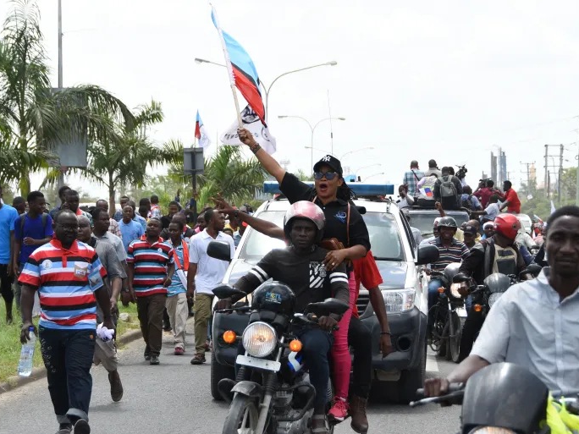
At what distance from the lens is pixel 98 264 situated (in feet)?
25.7

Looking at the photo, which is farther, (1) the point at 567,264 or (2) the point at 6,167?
(2) the point at 6,167

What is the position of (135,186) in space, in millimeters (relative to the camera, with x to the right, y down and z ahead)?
(-5151, -1016, 34796)

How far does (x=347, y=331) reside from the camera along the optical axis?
6.91m

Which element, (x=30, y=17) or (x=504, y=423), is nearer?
(x=504, y=423)

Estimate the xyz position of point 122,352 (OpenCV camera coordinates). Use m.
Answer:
(-2.21, 1.79, 13.81)

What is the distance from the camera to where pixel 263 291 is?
242 inches

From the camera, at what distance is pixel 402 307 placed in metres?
9.33

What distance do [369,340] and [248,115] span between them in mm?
7655

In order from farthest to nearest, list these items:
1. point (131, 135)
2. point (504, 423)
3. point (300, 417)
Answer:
point (131, 135) → point (300, 417) → point (504, 423)

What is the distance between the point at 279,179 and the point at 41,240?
6.81m

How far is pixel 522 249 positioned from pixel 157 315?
4.29 metres

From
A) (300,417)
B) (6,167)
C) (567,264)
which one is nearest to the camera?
(567,264)

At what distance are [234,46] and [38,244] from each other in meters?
4.07

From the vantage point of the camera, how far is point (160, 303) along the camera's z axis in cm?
1233

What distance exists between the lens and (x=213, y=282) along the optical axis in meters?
12.6

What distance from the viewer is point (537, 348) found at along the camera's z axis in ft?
12.7

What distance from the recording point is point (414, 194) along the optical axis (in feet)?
74.8

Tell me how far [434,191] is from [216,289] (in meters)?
15.5

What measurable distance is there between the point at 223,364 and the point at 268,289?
313 cm

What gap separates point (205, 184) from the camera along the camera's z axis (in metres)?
38.6

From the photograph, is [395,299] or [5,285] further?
[5,285]

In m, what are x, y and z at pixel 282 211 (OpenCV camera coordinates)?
(-0.07, -0.06, 10.60)
